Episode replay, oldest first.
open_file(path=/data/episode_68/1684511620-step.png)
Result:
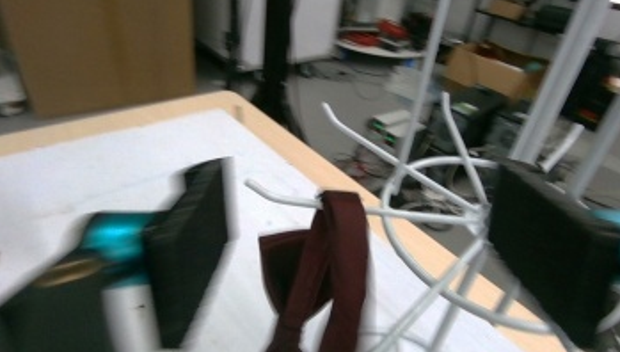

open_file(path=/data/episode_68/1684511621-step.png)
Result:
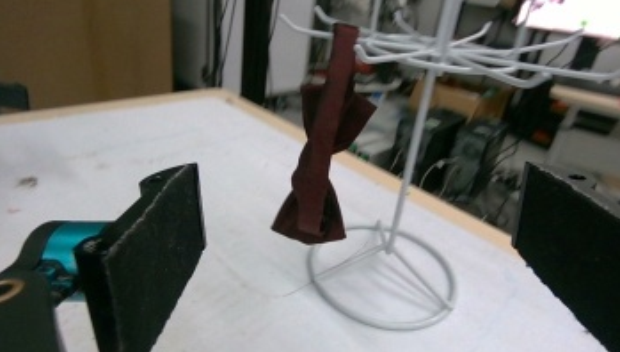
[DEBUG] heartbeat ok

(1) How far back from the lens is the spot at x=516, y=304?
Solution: 0.34 m
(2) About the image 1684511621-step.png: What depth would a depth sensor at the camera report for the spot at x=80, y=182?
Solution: 0.43 m
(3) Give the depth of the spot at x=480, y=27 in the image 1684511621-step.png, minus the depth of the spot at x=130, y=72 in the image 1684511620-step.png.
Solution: 1.24 m
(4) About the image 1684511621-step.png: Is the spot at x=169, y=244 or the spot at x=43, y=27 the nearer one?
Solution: The spot at x=169, y=244
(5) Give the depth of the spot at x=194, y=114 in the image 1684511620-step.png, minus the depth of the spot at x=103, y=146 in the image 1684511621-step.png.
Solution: 0.12 m
